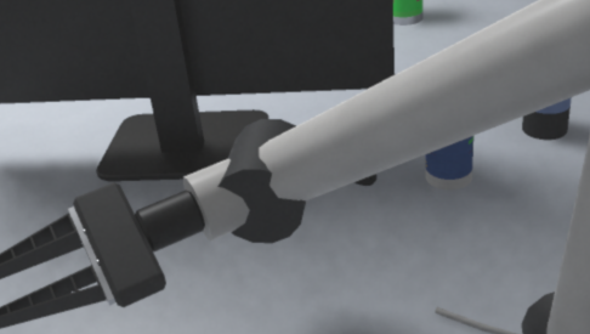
Estimate the distance between the camera and the spot at pixel (x=206, y=58). Roughly is fine. Reply in plain English.
Around 1004 mm.

How far off is the spot at pixel (x=332, y=101) from whoever took this picture? Roughly is fine. Reply in plain English.
1160 mm from the camera.

Could you check which is nearer to the camera, the spot at pixel (x=424, y=29) or the spot at pixel (x=20, y=188)? Reply in plain English.
I'd say the spot at pixel (x=20, y=188).

If you stretched a string from the spot at pixel (x=206, y=58) straight to the spot at pixel (x=332, y=101), how long would it be? Roughly is fine. Reply in plain English.
Best guess: 234 mm.

Find the distance between the spot at pixel (x=135, y=173) and the camera. Roughly is fine. Reply in plain English.
That's 1019 mm.

The spot at pixel (x=284, y=100) is how far from the camera? Roughly is fine. Reply in plain English.
1177 mm.

The spot at pixel (x=284, y=100) to the spot at pixel (x=135, y=173), how far? Roughly is fine. Reply in plain English.
About 273 mm, straight-line.

